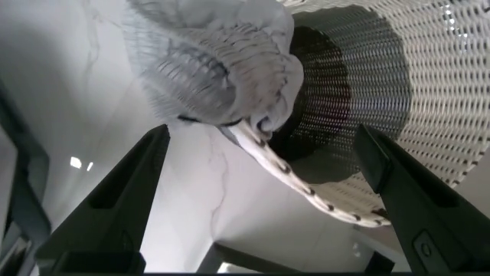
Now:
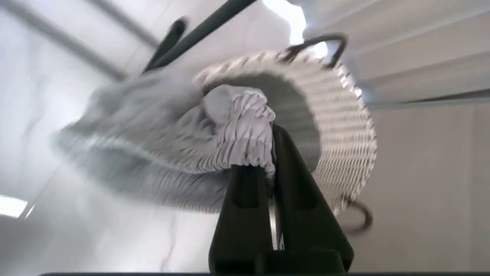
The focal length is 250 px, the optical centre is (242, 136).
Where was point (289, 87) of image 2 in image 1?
[381, 27]
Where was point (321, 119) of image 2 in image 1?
[417, 72]
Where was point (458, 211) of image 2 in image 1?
out of view
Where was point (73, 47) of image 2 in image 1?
out of view
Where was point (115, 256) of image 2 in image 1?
[170, 196]
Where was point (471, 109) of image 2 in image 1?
out of view
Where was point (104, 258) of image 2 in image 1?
[160, 197]
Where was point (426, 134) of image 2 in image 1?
out of view
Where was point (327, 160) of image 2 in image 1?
[414, 127]
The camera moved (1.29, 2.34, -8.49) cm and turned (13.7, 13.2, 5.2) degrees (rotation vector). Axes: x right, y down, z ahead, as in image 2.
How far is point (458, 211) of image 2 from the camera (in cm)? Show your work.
In image 1: out of view, so can't triangulate
Depth by eye ≈ 81.1 cm
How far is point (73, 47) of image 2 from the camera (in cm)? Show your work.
In image 1: out of view, so can't triangulate
Depth by eye ≈ 61.8 cm
